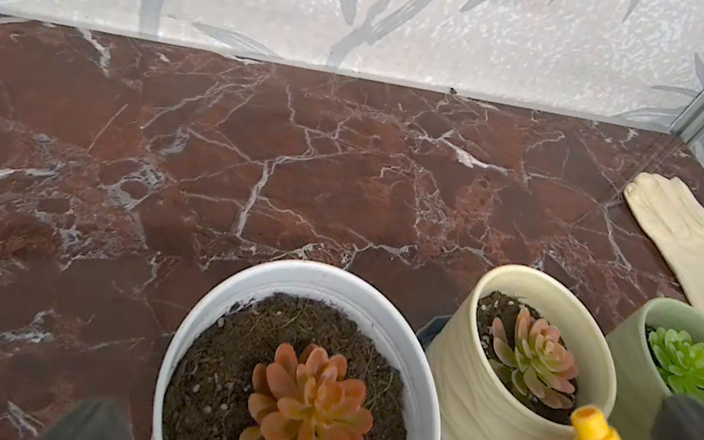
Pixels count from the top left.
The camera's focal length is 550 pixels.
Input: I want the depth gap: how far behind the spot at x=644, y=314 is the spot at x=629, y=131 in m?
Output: 0.356
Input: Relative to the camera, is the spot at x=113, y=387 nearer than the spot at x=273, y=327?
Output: no
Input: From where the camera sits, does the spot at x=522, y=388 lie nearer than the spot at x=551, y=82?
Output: yes
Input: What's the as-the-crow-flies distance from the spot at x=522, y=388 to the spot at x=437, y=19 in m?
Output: 0.410
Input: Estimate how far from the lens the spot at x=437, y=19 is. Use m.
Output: 0.619
